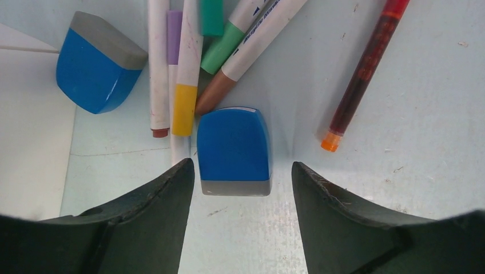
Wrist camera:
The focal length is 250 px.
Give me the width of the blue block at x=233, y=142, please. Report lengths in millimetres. 44mm
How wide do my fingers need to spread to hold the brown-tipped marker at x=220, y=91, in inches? 0.5in
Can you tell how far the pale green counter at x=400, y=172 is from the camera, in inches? 5.8in
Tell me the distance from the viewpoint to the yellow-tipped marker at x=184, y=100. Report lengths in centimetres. 14.3cm
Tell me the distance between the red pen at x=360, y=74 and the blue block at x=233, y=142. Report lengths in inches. 3.1in
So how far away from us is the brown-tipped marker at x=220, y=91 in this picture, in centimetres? 14.6cm
